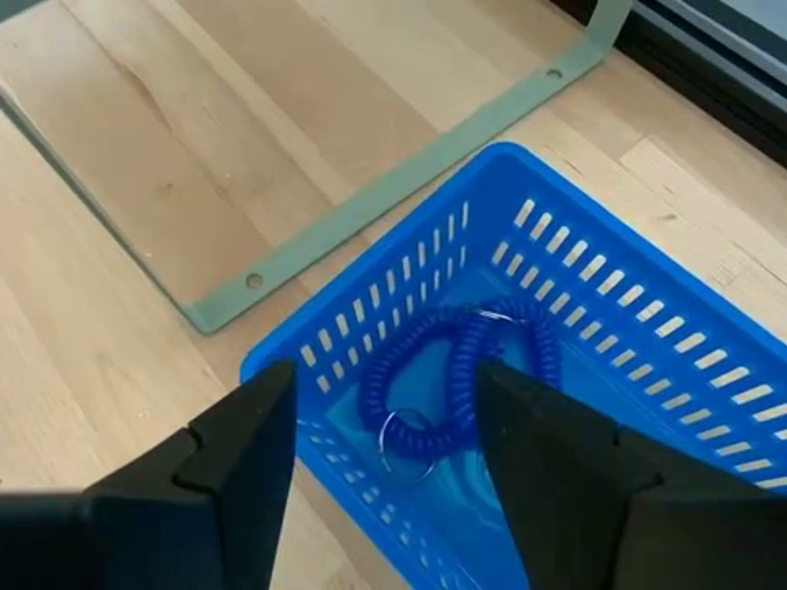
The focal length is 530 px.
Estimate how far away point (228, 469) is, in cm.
6.2
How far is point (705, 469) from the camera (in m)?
0.065
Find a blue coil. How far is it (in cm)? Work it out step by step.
Location: (469, 326)
Endpoints: (371, 430), (543, 313)
Span in pixels = √((543 - 371)² + (430 - 313)²) = 208 px
Real span ≈ 7.6 cm
Depth = focal length × real span / span in pixels = 530 × 7.6 / 208 = 19.4 cm
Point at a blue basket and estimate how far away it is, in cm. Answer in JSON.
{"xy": [674, 363], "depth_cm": 16.8}
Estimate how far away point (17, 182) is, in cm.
24.0
